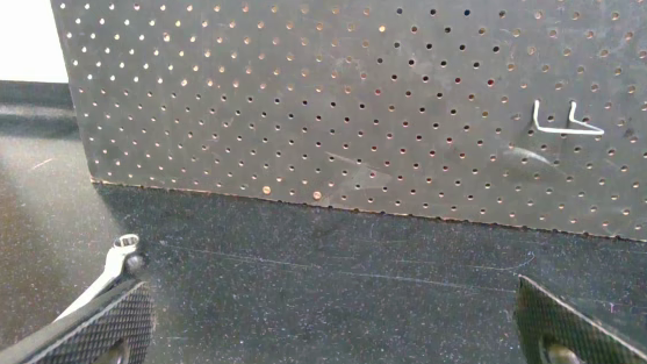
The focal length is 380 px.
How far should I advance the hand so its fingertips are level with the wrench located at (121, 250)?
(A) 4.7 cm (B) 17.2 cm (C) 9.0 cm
(B) 17.2 cm
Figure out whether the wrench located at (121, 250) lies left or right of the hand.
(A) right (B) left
(B) left
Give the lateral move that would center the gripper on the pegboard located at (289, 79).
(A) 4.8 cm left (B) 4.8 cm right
(A) 4.8 cm left
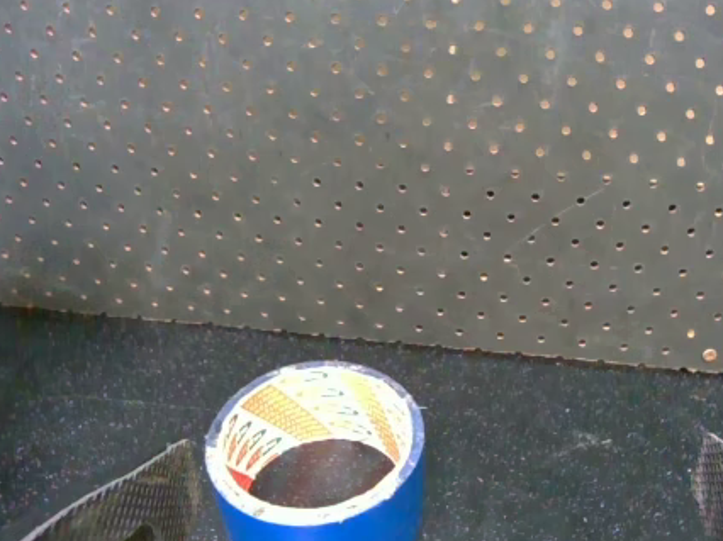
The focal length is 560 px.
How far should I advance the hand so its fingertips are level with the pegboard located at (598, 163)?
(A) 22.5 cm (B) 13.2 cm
(A) 22.5 cm
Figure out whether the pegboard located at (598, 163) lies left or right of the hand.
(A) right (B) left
(A) right
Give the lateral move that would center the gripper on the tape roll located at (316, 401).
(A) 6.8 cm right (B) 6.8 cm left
(B) 6.8 cm left
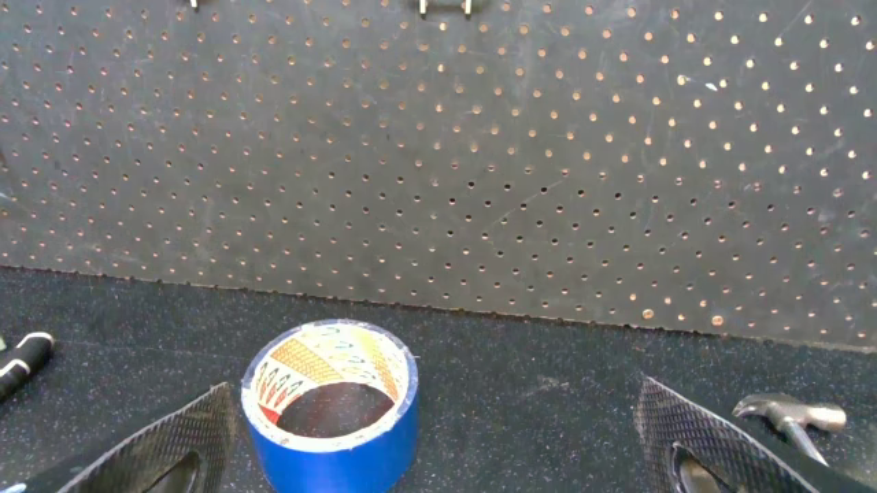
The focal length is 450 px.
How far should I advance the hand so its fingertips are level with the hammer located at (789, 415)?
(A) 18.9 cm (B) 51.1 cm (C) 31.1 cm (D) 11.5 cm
(D) 11.5 cm
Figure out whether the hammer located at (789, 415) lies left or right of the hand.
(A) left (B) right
(B) right
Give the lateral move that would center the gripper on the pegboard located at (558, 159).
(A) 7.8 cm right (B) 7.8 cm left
(A) 7.8 cm right
